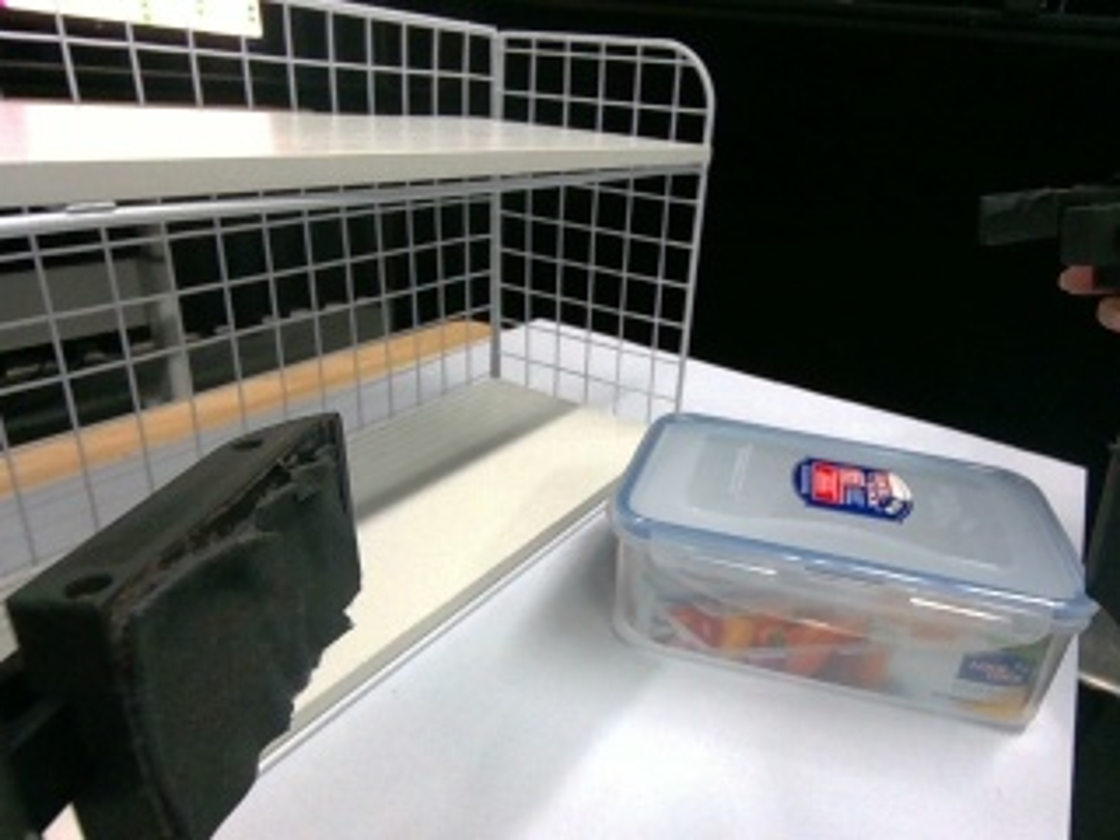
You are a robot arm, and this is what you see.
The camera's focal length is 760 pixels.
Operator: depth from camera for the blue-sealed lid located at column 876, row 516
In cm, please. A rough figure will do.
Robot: 33
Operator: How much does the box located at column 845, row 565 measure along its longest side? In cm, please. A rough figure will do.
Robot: 18
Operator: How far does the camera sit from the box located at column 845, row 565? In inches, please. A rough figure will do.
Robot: 11
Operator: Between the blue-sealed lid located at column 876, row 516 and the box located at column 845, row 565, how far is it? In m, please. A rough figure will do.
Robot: 0.05
